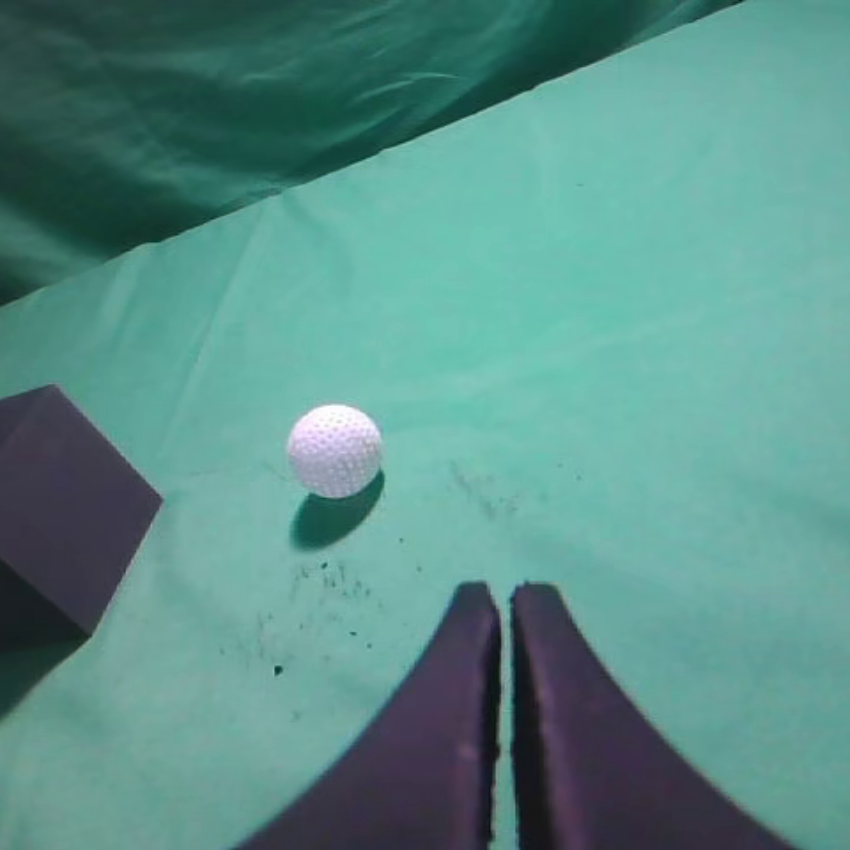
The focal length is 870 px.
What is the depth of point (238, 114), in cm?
67.6
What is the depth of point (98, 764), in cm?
31.8
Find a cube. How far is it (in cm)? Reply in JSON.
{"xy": [32, 514], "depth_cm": 36.2}
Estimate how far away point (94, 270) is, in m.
0.755
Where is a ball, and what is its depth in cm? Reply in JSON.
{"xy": [337, 452], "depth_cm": 35.0}
